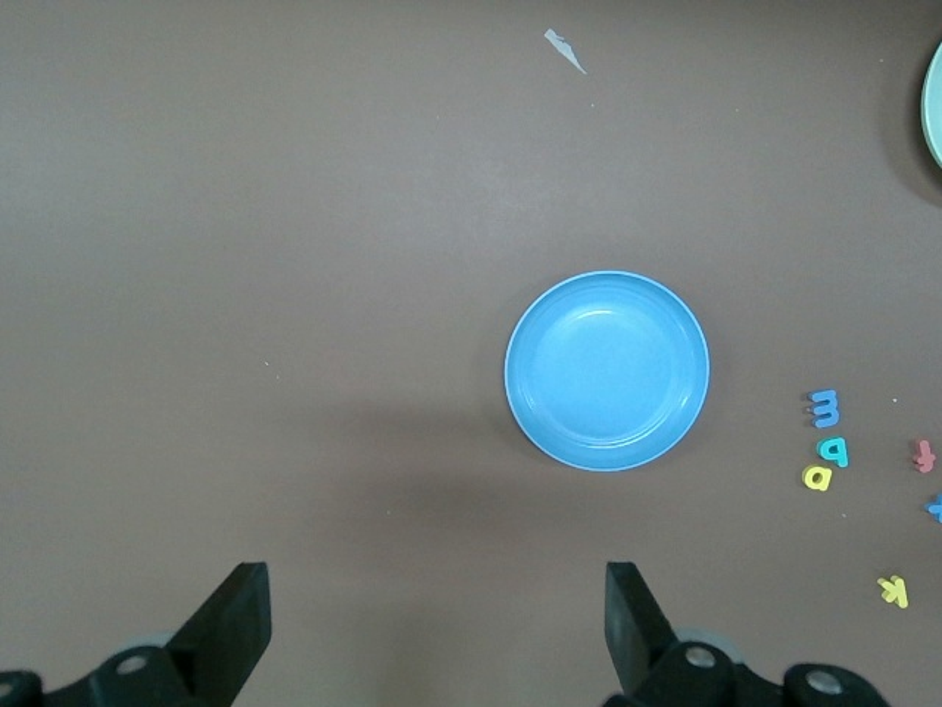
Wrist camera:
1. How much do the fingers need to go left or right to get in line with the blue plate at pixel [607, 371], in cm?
Right by 14.0 centimeters.
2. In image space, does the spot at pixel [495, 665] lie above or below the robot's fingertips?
Below.
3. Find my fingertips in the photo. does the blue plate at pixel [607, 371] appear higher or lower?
Higher.
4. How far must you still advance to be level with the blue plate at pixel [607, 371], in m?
0.406 meters.
